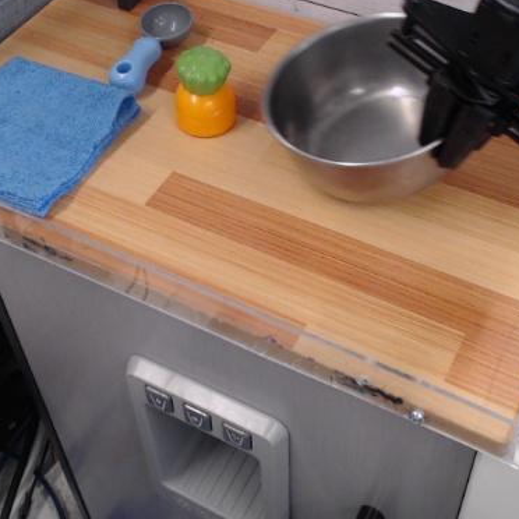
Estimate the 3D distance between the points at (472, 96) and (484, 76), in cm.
2.5
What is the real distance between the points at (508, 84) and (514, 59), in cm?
1.6
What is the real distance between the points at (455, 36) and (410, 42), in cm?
3.0
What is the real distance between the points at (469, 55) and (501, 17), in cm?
2.8
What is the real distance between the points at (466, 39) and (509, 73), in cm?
2.4
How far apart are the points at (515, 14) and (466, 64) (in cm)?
4.6
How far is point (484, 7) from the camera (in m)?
0.36
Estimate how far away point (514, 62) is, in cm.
36.4
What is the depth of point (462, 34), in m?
0.39
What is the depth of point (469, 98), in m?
0.40
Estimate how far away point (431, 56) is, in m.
0.41
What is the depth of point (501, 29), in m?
0.36
